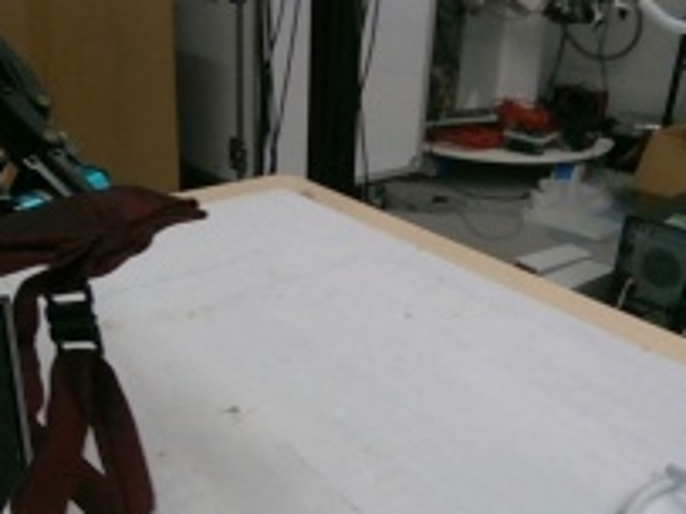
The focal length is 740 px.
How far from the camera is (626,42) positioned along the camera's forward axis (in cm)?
355.5

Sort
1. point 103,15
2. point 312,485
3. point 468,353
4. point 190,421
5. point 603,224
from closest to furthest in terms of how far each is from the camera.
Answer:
point 312,485 < point 190,421 < point 468,353 < point 103,15 < point 603,224

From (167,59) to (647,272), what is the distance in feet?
4.634

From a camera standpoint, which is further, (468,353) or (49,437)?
(468,353)

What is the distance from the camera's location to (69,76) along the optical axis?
1.978 m

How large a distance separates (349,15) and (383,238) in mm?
963

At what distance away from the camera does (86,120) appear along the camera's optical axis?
6.712ft

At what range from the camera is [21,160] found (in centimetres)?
27.9

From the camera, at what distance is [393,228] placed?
701mm

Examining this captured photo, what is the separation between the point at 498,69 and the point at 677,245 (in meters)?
1.915

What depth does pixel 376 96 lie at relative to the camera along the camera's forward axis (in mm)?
2649

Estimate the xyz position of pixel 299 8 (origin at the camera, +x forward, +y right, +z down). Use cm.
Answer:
(157.6, -9.6, -52.4)

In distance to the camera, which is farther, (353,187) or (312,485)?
(353,187)

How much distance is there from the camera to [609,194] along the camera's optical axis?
303.5 centimetres

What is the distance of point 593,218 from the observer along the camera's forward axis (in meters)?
2.792

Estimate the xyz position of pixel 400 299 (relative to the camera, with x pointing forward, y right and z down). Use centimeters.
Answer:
(52.4, 3.9, 3.0)

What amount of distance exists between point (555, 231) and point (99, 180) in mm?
2542
